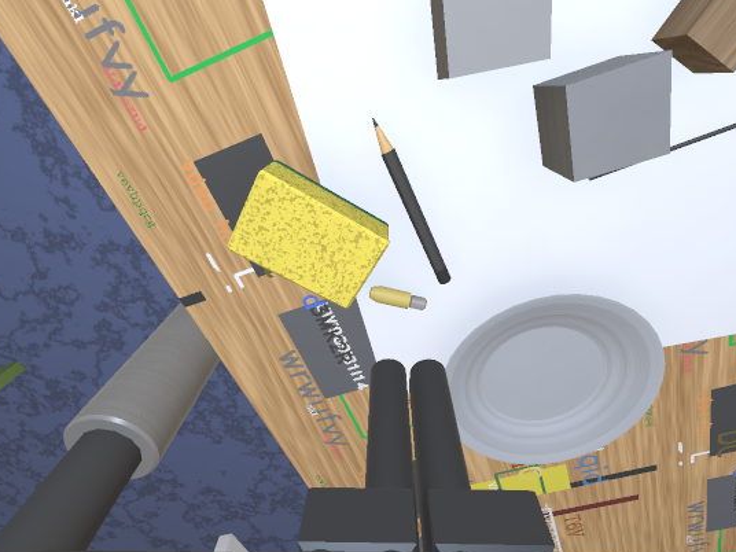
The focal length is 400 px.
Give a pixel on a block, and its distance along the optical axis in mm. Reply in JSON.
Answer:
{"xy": [489, 18], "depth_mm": 198}

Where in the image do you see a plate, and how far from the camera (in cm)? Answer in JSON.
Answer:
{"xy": [554, 378], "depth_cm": 34.7}

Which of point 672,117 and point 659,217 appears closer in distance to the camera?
point 672,117

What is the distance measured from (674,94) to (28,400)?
87.27 inches

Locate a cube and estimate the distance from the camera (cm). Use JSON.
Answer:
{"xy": [606, 116], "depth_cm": 21.4}

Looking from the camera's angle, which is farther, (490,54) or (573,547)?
(573,547)

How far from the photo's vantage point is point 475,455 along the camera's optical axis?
399mm

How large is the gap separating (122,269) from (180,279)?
1.258 meters

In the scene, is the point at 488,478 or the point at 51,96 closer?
the point at 51,96

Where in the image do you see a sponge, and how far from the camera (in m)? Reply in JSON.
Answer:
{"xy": [308, 234], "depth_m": 0.261}

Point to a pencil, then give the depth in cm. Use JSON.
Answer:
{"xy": [412, 206], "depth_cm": 28.1}

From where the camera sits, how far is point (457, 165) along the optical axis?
0.277m

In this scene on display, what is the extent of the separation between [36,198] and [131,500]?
4.880 ft

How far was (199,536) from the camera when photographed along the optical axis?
2031 millimetres

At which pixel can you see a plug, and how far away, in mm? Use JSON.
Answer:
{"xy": [397, 298], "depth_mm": 309}

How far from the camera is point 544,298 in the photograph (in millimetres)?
295

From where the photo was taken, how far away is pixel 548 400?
35.8cm

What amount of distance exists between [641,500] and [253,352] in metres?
0.449

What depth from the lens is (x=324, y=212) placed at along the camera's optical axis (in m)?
0.254

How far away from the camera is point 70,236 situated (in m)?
1.336

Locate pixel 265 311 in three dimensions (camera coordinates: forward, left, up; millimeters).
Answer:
(334, 85, -30)

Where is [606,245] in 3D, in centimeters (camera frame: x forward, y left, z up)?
(29.7, -18.0, 2.3)

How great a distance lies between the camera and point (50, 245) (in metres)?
1.351
